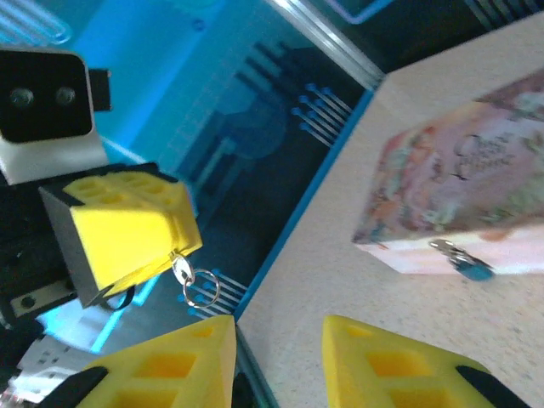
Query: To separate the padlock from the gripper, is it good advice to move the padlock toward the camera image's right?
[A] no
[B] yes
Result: B
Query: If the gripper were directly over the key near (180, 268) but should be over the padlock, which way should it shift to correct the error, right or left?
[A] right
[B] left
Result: A
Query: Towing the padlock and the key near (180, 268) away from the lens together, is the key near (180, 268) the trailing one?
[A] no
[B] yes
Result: B
